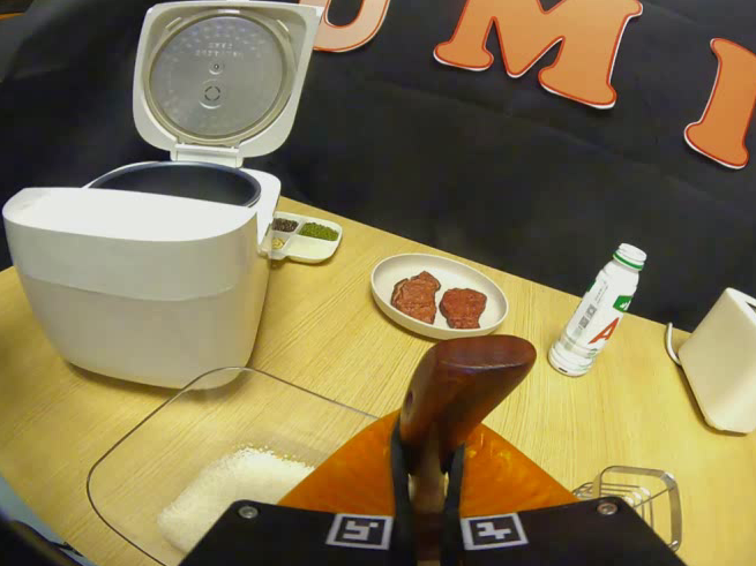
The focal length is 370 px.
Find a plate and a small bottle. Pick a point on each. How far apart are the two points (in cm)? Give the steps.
Plate: pixel (397, 268), depth ~ 57.9 cm
Small bottle: pixel (607, 300), depth ~ 38.2 cm
Difference in the image plane ~ 25.6 cm
Depth difference = 57.9 - 38.2 = 19.7 cm
Straight-line distance = sqrt(difference in the image plane**2 + depth difference**2) = sqrt(25.6**2 + 19.7**2) = 32.3 cm
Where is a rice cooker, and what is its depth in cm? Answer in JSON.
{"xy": [135, 244], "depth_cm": 17.2}
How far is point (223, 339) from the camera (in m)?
0.259
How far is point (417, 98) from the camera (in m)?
0.679
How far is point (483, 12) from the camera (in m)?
0.559
